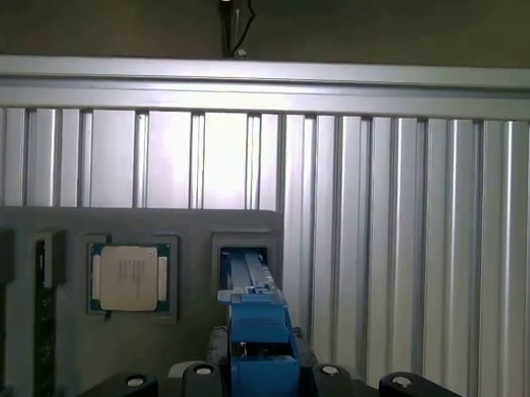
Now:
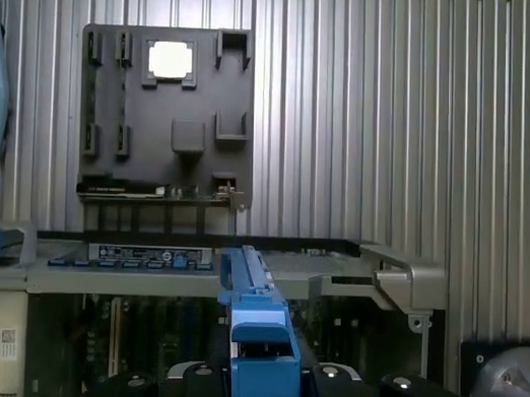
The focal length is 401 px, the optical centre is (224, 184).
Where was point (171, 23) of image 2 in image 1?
[134, 198]
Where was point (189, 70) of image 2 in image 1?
[164, 296]
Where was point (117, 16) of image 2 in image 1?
[42, 189]
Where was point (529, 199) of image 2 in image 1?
out of view
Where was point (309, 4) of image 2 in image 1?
[380, 151]
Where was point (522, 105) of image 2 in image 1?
out of view
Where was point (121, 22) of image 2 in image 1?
[49, 200]
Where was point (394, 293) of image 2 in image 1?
out of view
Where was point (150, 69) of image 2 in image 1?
[95, 296]
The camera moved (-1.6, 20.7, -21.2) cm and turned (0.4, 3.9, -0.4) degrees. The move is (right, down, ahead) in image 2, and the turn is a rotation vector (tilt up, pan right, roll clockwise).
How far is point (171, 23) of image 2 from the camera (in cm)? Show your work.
Same point in image 1: (134, 198)
Lens distortion: small
Without the rotation = (134, 198) rotated by (-0.4, -3.9, 0.4) degrees = (105, 200)
Parallax in y = 200 - 23 = 177 px
Pixels from centre = 200 - 184 = 16 px
Depth = (focal length * move down - pixels from centre * move ahead) / parallax = (401 * 20.7 - 16 * (-21.2)) / 177 = (8300.7 - (-339.2)) / 177 = 8639.9 / 177 = 48.8 cm
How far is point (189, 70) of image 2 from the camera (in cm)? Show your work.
Same point in image 1: (164, 296)
Lens distortion: small
Without the rotation = (164, 296) rotated by (-0.4, -3.9, 0.4) degrees = (135, 300)
Parallax in y = 300 - 70 = 230 px
Pixels from centre = 300 - 184 = 116 px
Depth = (focal length * move down - pixels from centre * move ahead) / parallax = (401 * 20.7 - 116 * (-21.2)) / 230 = (8300.7 - (-2459.2)) / 230 = 10759.9 / 230 = 46.8 cm
